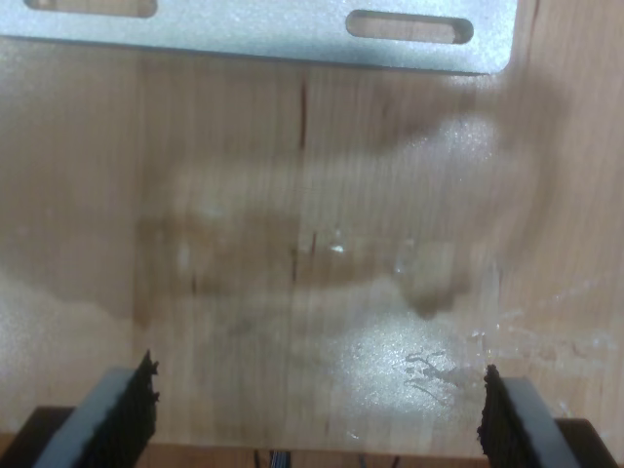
Range to the slotted metal plate at (263, 35) (cm)? Format: JSON
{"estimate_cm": 14.8}
Which is farther away in this picture, point (66, 61) or point (318, 345)? Format: JSON
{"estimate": "point (318, 345)"}
Does the gap between the lens and point (25, 167) exceed 20 cm? Format: JSON
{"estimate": false}
Distance of point (435, 407) from the lens (cm)? Format: JSON
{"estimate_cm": 18.0}
